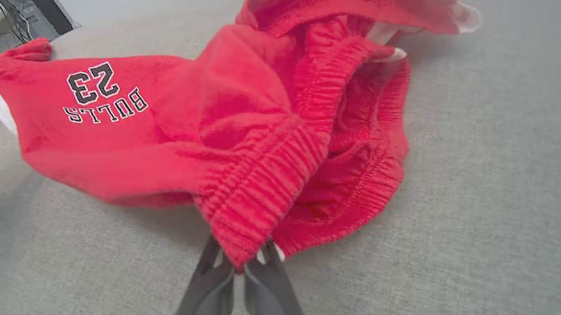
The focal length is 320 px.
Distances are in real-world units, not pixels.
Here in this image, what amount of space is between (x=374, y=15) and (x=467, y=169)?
9.7 cm

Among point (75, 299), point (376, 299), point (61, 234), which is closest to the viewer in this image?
point (376, 299)

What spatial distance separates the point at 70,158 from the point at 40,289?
0.332 ft

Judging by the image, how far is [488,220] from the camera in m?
0.160

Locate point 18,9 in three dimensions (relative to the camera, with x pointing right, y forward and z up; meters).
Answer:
(-1.177, 1.330, 0.678)

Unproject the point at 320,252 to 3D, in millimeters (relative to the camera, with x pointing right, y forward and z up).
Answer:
(21, 162, -49)

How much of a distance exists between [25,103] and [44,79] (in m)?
0.023

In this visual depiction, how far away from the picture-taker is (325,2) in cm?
18.1

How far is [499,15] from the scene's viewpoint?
282mm

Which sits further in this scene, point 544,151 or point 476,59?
point 476,59

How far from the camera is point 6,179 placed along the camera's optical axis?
0.275m

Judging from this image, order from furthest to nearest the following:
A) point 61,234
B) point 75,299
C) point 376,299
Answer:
point 61,234 → point 75,299 → point 376,299

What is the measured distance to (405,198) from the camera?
175mm

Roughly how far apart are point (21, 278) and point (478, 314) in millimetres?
280

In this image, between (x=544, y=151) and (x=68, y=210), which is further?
(x=68, y=210)

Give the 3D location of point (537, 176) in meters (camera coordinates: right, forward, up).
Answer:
(0.128, 0.172, -0.010)

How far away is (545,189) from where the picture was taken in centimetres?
16.6

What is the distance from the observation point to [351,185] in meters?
0.162

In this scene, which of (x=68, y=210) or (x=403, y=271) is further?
(x=68, y=210)

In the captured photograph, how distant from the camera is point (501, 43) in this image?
0.255 m

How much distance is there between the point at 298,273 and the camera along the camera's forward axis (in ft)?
0.515

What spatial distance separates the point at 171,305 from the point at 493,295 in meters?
0.152

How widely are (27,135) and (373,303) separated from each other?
230 mm
